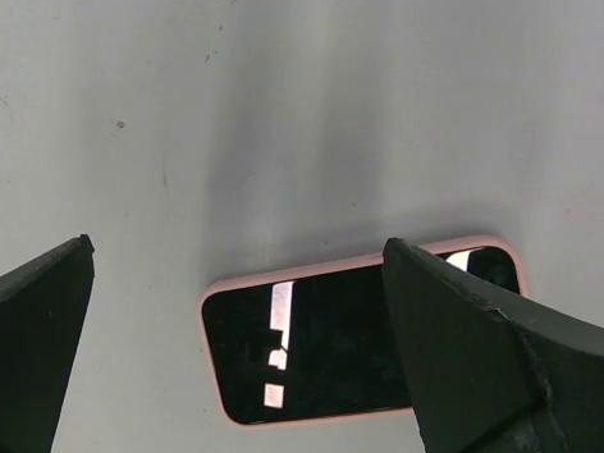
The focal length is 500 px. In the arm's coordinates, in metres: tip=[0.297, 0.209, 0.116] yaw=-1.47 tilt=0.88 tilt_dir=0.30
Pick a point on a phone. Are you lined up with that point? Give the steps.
Phone: at (325, 346)
Going straight down, the gripper lands at: (290, 221)
Gap right in the image ≈ 0.017 m
Gap up in the image ≈ -0.060 m
Image right, in the arm's axes = (cos(yaw), sin(yaw)) = (cos(-1.47), sin(-1.47)) = (0.101, -0.995)
Image up, in the arm's axes = (-sin(yaw), cos(yaw)) = (0.995, 0.101)
Move = gap right × image right + gap up × image up = 0.017 × (0.101, -0.995) + (-0.060) × (0.995, 0.101) = (-0.058, -0.023) m
Target = tip + move = (0.297, 0.209) + (-0.058, -0.023) = (0.239, 0.186) m
Length of the move = √((-0.058)² + (-0.023)²) = 0.062 m
Lined up (within 0.02 m)? 0.062 ≥ 0.02, so no
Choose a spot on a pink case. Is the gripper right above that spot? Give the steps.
Pink case: at (207, 325)
Going straight down, the gripper lands at: (290, 221)
Gap right in the image ≈ -0.041 m
Gap up in the image ≈ -0.052 m
Image right, in the arm's axes = (cos(yaw), sin(yaw)) = (cos(-1.47), sin(-1.47)) = (0.101, -0.995)
Image up, in the arm's axes = (-sin(yaw), cos(yaw)) = (0.995, 0.101)
Move = gap right × image right + gap up × image up = -0.041 × (0.101, -0.995) + (-0.052) × (0.995, 0.101) = (-0.056, 0.036) m
Target = tip + move = (0.297, 0.209) + (-0.056, 0.036) = (0.241, 0.245) m
Length of the move = √((-0.056)² + 0.036²) = 0.067 m
Lined up (within 0.02 m)? 0.067 ≥ 0.02, so no
